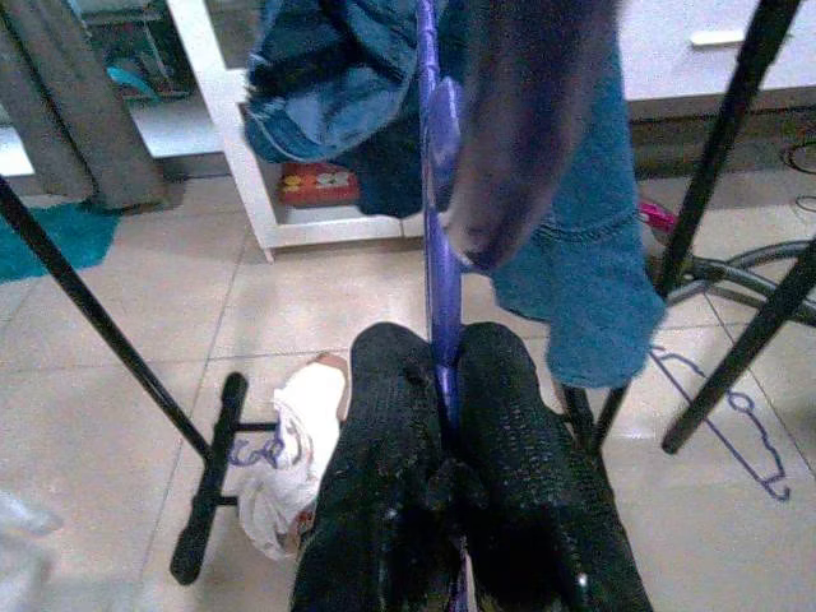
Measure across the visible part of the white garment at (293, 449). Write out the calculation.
True size ~ 31.9 cm
Edge pixels: (261, 550), (321, 363)
Apparent size = sqrt((321 - 261)**2 + (550 - 363)**2) = 196 px
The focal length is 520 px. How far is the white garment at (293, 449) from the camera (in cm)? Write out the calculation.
Depth = focal length * true size / apparent size = 520 * 31.9 / 196 = 84.6 cm
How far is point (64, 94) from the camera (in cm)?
116.9
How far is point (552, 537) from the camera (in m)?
0.055
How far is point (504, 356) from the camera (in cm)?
8.0
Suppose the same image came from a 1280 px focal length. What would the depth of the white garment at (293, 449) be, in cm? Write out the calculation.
Depth = focal length * true size / apparent size = 1280 * 31.9 / 196 = 208.3 cm
